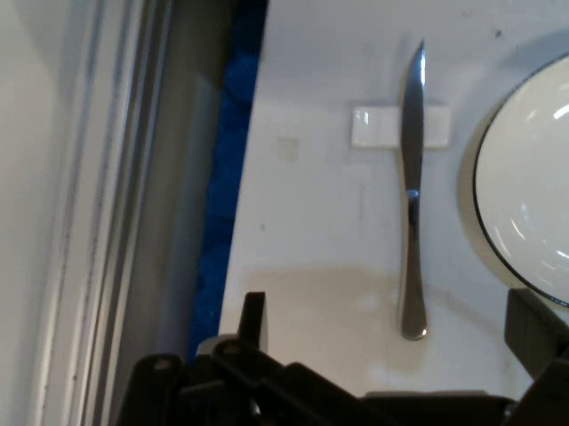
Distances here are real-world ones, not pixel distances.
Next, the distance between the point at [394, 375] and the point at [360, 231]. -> 12 cm.
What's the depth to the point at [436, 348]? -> 42 cm.
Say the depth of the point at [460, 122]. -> 41 cm.
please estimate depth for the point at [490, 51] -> 41 cm.
